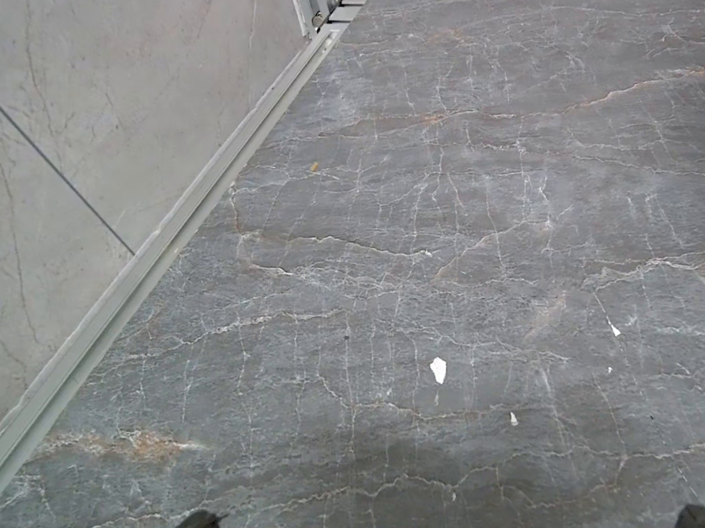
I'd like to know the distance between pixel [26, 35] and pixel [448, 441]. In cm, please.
28.1 cm
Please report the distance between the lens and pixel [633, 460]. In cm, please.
13.3 cm
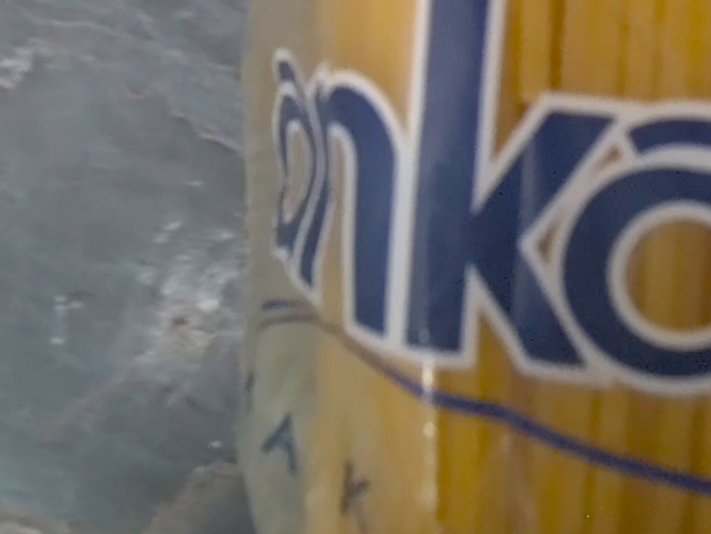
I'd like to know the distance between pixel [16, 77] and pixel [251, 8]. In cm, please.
3.0 cm
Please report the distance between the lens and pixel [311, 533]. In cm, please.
7.0 cm
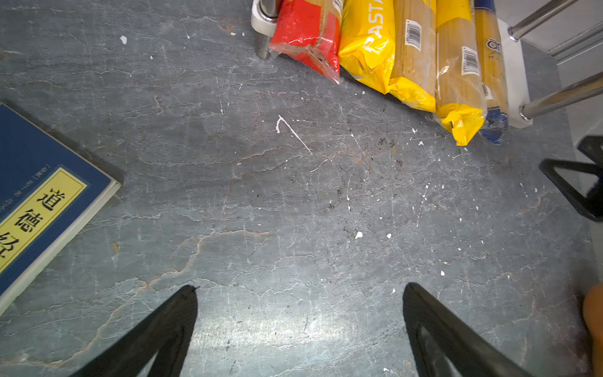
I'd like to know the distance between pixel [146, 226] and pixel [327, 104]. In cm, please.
27.6 cm
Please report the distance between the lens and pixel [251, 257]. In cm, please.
25.2 cm
